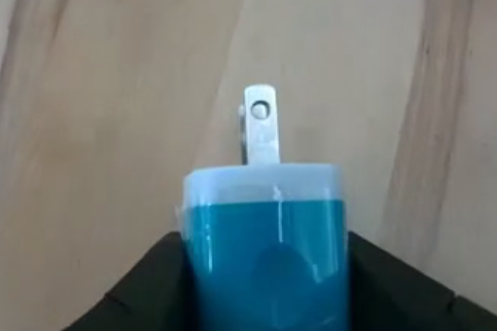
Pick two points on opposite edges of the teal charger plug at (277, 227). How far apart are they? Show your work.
True size ≈ 2.7 cm
Edge pixels: (183, 232), (345, 224)
Apparent size = √((345 − 183)² + (232 − 224)²) = 162 px
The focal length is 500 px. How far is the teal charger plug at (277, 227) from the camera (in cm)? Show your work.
Depth = focal length × true size / apparent size = 500 × 2.7 / 162 = 8.3 cm
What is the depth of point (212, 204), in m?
0.081
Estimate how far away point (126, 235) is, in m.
0.109
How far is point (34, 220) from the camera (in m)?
0.110
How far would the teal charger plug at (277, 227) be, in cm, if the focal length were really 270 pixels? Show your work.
Depth = focal length × true size / apparent size = 270 × 2.7 / 162 = 4.5 cm
